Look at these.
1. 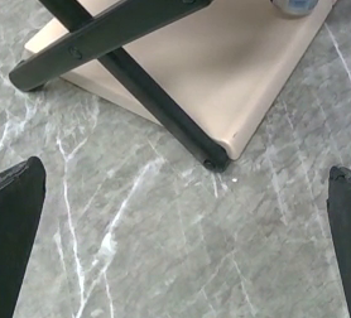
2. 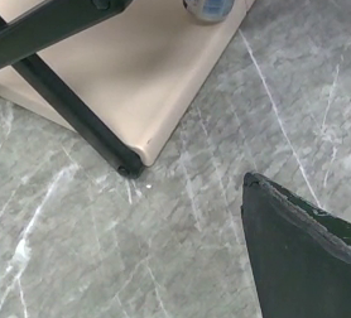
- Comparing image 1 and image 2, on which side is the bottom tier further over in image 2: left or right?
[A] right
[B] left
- [B]
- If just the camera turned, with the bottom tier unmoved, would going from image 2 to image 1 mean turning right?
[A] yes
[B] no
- [B]
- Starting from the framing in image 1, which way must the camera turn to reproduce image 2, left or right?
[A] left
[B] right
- [B]
